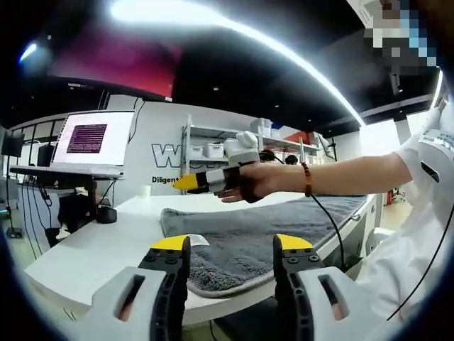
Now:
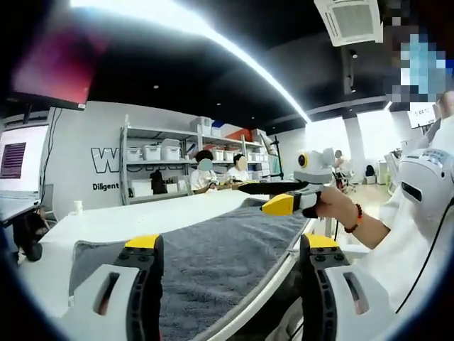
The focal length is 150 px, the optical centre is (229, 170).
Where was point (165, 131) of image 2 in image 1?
[227, 131]
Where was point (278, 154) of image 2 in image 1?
[335, 157]
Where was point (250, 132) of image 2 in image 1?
[307, 135]
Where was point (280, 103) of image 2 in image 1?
[334, 105]
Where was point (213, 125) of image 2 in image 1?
[272, 127]
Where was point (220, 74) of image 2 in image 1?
[278, 77]
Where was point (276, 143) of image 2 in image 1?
[333, 145]
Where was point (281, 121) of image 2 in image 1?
[337, 124]
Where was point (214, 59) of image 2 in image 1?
[269, 62]
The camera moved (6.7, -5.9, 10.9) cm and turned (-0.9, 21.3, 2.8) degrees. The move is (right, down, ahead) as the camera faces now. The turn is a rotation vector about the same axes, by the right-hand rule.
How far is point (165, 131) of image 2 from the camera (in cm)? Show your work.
Match in image 1: (227, 131)
Lens distortion: too large to triangulate
Depth ≈ 247.4 cm
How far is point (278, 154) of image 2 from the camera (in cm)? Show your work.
Match in image 1: (335, 157)
Lens distortion: too large to triangulate
Depth ≈ 240.0 cm
